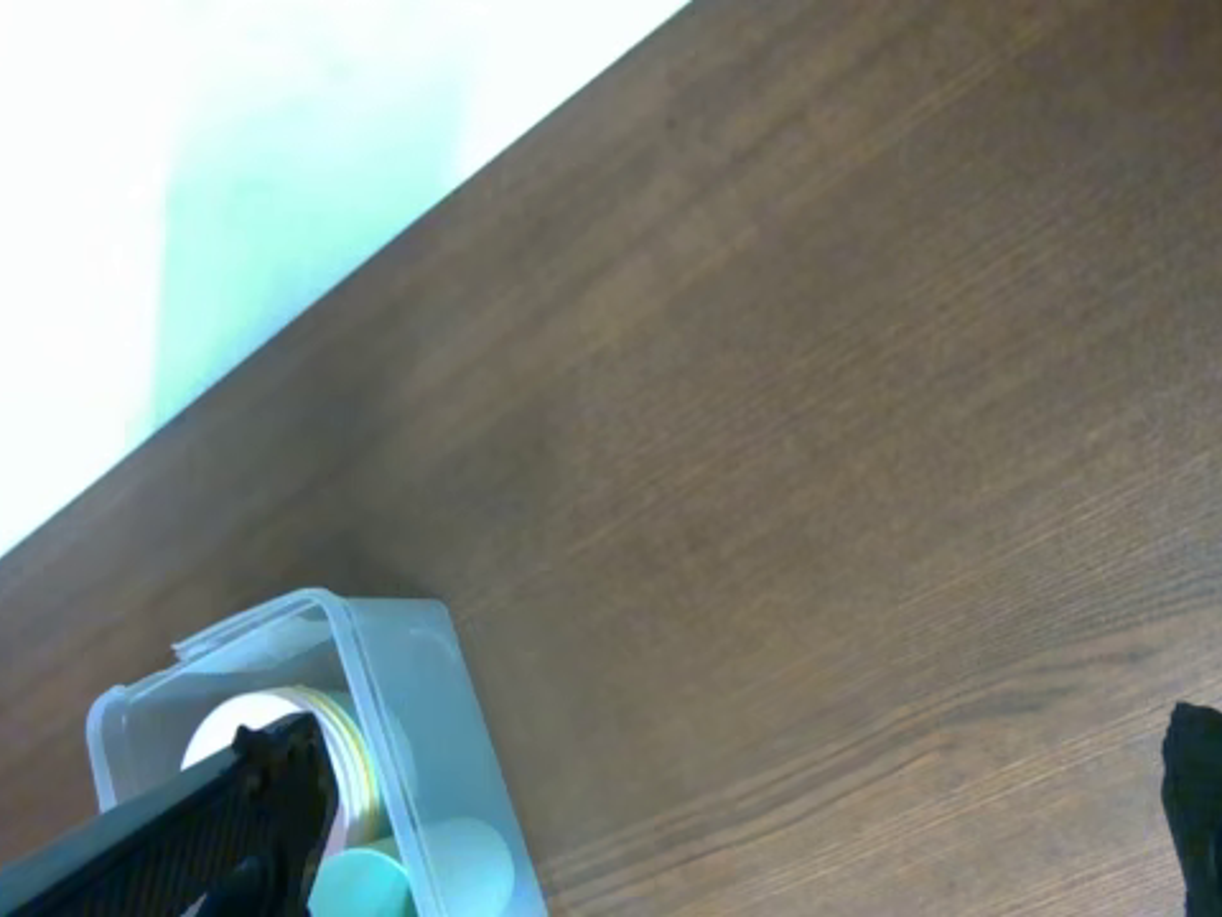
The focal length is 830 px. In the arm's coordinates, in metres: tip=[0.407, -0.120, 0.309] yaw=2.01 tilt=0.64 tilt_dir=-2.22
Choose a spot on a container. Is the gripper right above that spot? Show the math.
Container: at (370, 648)
Going straight down, the gripper lands at: (952, 610)
Gap right in the picture: about -0.268 m
Gap up in the picture: about -0.020 m
Picture right, in the arm's axes = (cos(yaw), sin(yaw)) = (cos(2.01), sin(2.01)) = (-0.425, 0.905)
Picture up, in the arm's axes = (-sin(yaw), cos(yaw)) = (-0.905, -0.425)
Move = gap right * picture right + gap up * picture up = -0.268 * (-0.425, 0.905) + (-0.020) * (-0.905, -0.425) = (0.132, -0.234) m
New position = tip + move = (0.407, -0.120) + (0.132, -0.234) = (0.539, -0.354) m
Distance to move = sqrt(0.132^2 + (-0.234)^2) = 0.269 m
Lined up (within 0.02 m)? 0.269 >= 0.02, so no
